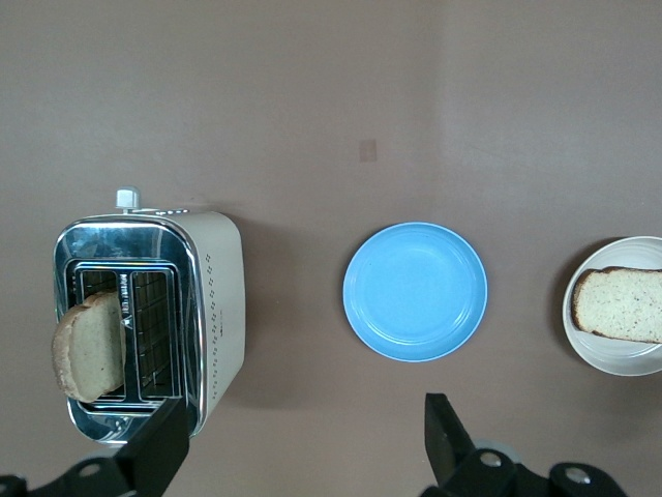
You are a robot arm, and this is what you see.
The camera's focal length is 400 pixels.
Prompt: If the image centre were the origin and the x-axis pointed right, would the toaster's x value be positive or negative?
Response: Negative

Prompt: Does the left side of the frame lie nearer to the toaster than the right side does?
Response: Yes

